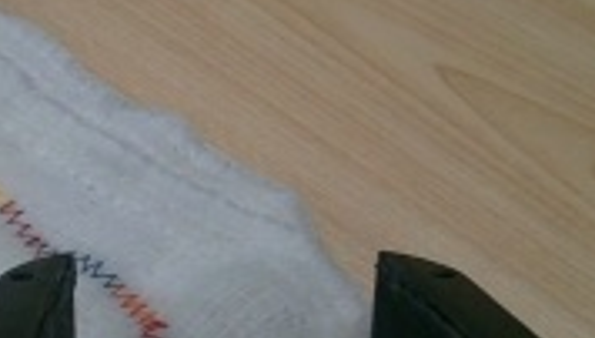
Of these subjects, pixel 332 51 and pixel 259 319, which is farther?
pixel 332 51

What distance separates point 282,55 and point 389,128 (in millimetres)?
29

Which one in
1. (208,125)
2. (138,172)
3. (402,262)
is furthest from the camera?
(208,125)

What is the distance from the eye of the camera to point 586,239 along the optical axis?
160mm

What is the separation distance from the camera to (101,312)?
0.331 ft

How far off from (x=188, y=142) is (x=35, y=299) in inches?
2.56

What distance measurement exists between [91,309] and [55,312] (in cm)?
2.4

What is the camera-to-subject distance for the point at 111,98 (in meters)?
0.147

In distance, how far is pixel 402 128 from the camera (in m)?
0.166

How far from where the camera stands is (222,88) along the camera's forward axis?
0.163 metres

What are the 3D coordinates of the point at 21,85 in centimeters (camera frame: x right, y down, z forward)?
(-5.2, -1.6, 13.3)

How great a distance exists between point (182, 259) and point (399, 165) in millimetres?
64

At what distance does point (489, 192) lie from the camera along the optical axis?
16.1cm

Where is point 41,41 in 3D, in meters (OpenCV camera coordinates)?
(-0.055, -0.027, 0.152)

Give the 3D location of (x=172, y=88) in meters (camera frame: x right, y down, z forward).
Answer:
(-0.028, -0.018, 0.160)

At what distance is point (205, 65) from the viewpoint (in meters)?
0.165

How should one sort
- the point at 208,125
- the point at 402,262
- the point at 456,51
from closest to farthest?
the point at 402,262
the point at 208,125
the point at 456,51

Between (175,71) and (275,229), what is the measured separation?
5.8 centimetres

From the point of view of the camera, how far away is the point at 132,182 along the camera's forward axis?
123 mm

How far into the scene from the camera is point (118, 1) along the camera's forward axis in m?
0.170

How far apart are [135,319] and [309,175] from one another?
0.206 feet

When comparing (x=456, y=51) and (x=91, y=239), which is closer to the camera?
(x=91, y=239)

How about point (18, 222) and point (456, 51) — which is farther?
point (456, 51)
